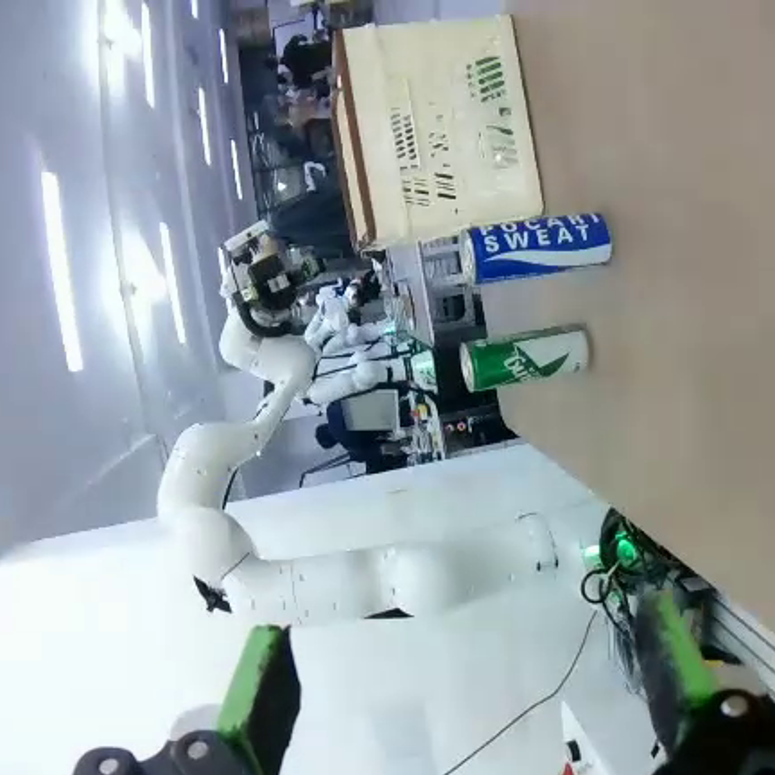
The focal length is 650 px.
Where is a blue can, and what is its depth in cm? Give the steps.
Location: (537, 246)
Edge pixels: (531, 219), (540, 276)
Apparent size = sqrt((540 - 531)**2 + (276 - 219)**2) = 58 px
Actual size ~ 5.2 cm
Distance from the camera = focal length * actual size / apparent size = 650 * 5.2 / 58 = 58.3 cm
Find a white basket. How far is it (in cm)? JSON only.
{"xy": [438, 153], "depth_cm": 67.0}
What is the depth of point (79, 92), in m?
2.871
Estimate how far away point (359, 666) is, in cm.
205.6
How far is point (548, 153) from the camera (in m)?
0.661
